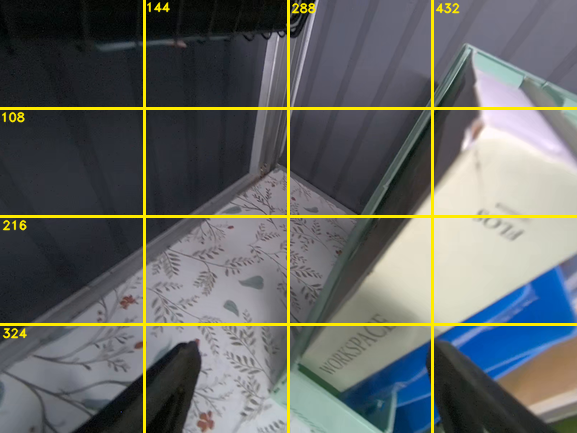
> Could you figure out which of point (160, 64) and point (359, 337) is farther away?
point (160, 64)
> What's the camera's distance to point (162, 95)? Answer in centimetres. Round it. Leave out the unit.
26
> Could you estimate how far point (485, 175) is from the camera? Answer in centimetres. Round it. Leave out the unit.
6
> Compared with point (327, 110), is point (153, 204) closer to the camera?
Yes.
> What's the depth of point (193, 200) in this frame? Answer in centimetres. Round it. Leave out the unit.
36
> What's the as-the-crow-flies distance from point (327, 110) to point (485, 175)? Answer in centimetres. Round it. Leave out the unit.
39
